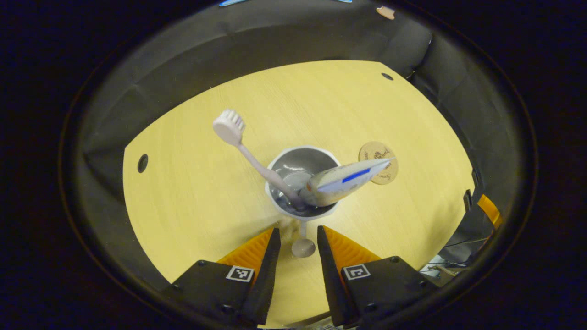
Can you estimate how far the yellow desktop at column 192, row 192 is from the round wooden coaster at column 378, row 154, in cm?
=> Straight line: 40 centimeters.
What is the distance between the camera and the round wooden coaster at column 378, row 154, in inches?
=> Maybe 11 inches.
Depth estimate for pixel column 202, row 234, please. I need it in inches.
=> Roughly 8 inches.
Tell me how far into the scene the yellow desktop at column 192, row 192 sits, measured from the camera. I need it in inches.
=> Roughly 9 inches.
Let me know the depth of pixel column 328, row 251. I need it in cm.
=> The camera is 10 centimeters from pixel column 328, row 251.
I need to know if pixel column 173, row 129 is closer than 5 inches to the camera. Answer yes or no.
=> No
